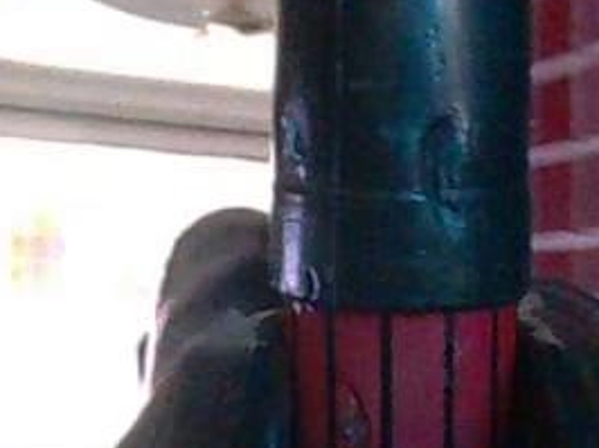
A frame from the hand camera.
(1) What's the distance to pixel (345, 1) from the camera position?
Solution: 74 mm.
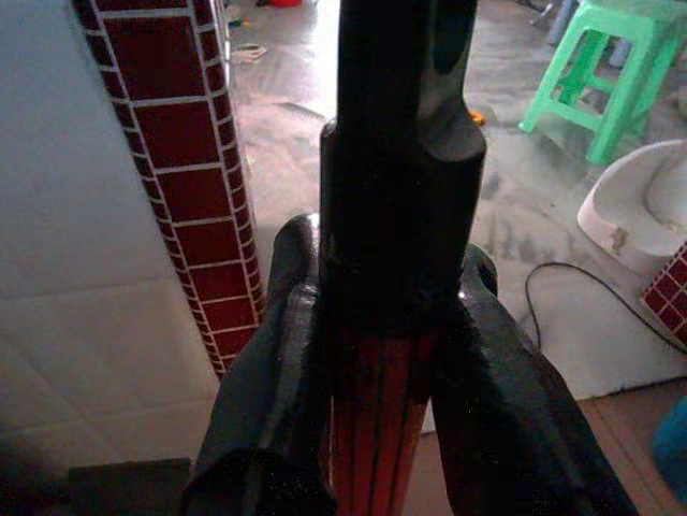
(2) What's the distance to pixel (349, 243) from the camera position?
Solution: 65 mm.
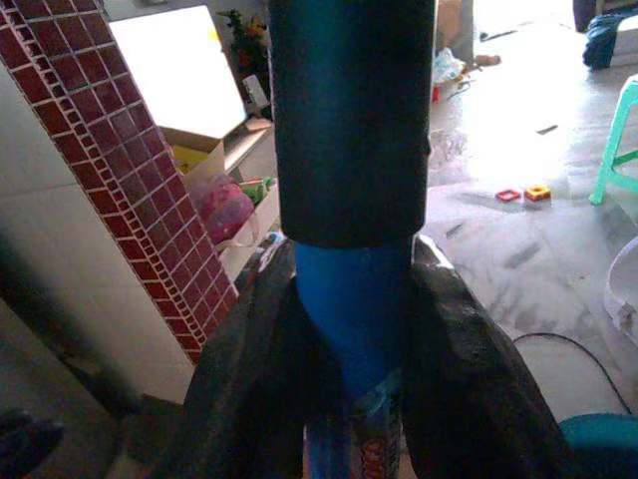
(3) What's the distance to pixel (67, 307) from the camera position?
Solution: 945 mm.
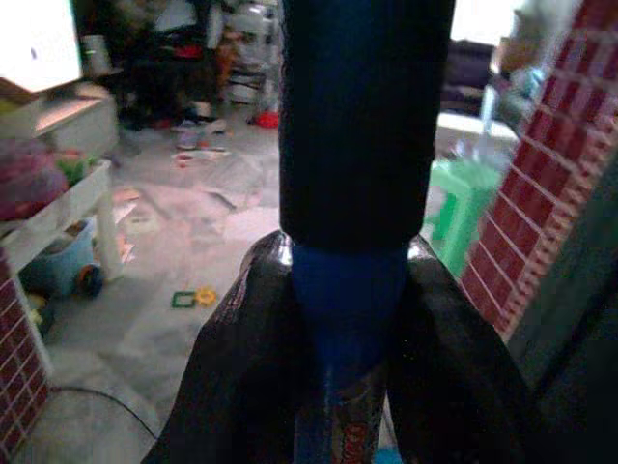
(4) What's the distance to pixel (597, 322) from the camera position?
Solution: 591 mm.
